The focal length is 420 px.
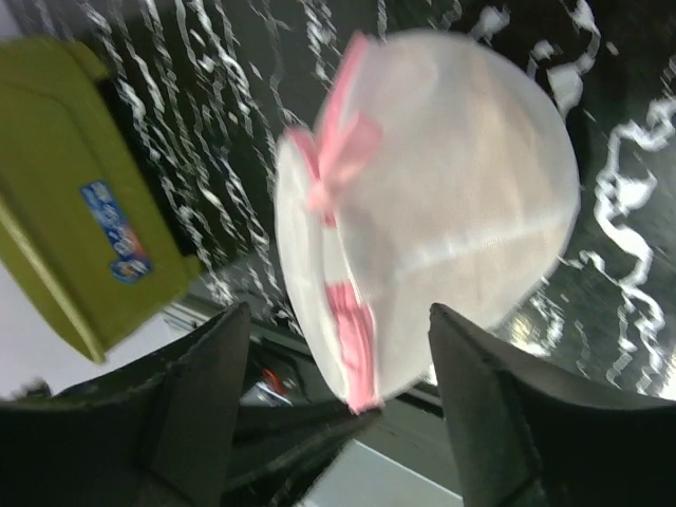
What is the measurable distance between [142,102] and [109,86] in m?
0.059

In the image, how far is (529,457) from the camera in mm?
69

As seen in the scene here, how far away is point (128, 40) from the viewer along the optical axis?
407 mm

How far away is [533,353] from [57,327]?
0.651 meters

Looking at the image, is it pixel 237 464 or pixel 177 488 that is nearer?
pixel 177 488

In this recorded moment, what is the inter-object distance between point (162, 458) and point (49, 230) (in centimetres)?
43.9

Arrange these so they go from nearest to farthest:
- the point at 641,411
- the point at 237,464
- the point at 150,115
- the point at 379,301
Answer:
the point at 641,411 → the point at 379,301 → the point at 237,464 → the point at 150,115

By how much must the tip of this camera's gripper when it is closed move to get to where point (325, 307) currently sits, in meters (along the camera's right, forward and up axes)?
(-0.006, 0.049, -0.004)

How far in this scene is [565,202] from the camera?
7.39 inches

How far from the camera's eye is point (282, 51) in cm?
29.3

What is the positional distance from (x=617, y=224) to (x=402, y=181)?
5.08 inches

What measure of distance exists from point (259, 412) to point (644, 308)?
0.725 ft

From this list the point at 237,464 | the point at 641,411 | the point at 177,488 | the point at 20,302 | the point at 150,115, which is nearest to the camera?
the point at 641,411

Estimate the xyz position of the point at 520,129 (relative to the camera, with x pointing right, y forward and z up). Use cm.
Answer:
(8.0, 18.4, 5.7)

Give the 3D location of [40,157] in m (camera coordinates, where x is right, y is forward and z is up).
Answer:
(-0.304, 0.412, 0.101)

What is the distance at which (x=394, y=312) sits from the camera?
0.179 m

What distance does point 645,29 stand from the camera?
0.169m

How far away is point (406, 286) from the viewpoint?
176 mm

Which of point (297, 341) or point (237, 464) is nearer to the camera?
point (237, 464)

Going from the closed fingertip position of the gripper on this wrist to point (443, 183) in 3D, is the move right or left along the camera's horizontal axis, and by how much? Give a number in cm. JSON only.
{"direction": "right", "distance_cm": 4.3}

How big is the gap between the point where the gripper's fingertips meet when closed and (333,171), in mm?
53

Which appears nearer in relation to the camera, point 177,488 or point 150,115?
point 177,488

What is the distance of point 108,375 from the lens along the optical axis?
8.6 centimetres

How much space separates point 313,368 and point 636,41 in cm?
44.3

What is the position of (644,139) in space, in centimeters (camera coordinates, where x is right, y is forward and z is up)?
(13.9, 18.8, 5.4)

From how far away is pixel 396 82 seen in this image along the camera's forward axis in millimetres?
174

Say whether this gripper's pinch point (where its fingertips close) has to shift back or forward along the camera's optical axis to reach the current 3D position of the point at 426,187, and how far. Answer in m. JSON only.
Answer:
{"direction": "forward", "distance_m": 0.019}
